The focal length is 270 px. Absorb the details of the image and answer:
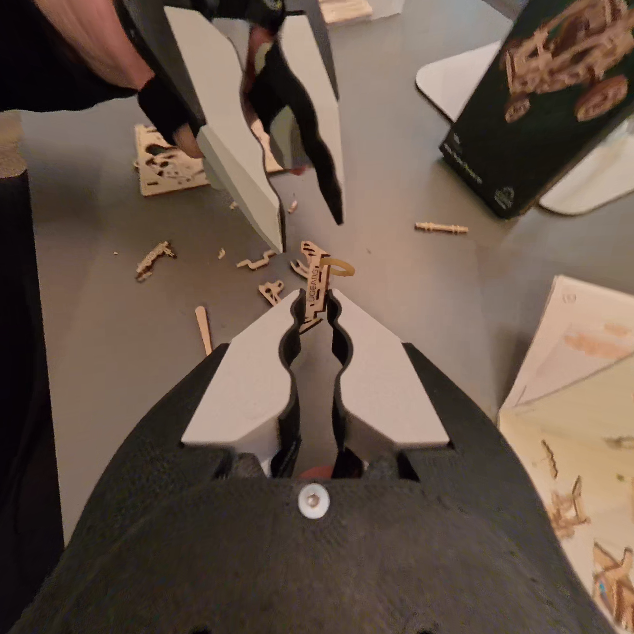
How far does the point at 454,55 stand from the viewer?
1.011 ft

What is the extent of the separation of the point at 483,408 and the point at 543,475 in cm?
4.3

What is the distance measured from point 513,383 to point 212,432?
18.6cm

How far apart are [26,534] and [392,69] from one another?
20.01 inches

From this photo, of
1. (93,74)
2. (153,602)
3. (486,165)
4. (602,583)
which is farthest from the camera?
(486,165)

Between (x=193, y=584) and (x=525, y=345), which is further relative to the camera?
(x=525, y=345)

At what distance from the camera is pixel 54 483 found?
0.550 feet

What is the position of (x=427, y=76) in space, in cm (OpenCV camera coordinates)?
(11.9, -26.0, 28.7)

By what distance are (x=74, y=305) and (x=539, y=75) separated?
351 mm

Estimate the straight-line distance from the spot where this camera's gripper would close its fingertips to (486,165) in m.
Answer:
0.179

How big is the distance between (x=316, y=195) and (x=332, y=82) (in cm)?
8.9

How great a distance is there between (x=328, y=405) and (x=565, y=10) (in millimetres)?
265

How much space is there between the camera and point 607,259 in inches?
8.02

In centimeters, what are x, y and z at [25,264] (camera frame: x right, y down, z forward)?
(-23.7, -4.3, 21.6)

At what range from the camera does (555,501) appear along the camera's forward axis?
0.145m

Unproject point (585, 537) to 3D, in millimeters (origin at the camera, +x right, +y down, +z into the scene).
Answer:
(141, 115, 139)

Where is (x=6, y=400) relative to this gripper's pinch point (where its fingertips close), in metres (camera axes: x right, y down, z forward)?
(-0.203, 0.069, 0.021)

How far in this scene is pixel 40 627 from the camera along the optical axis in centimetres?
3.9

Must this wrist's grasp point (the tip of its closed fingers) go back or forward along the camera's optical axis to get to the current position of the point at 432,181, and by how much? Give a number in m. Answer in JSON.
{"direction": "forward", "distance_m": 0.085}

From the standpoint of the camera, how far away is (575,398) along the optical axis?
4.95 inches

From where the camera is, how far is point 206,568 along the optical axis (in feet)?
0.136

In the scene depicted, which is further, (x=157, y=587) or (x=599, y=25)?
(x=599, y=25)

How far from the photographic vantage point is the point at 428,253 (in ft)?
0.686

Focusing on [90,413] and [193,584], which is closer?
[193,584]

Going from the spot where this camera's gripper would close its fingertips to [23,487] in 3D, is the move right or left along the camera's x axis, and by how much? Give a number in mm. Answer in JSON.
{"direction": "left", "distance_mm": 180}

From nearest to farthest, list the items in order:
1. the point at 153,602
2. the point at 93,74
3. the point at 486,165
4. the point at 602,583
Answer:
the point at 153,602 → the point at 602,583 → the point at 93,74 → the point at 486,165

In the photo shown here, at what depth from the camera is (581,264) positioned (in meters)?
0.203
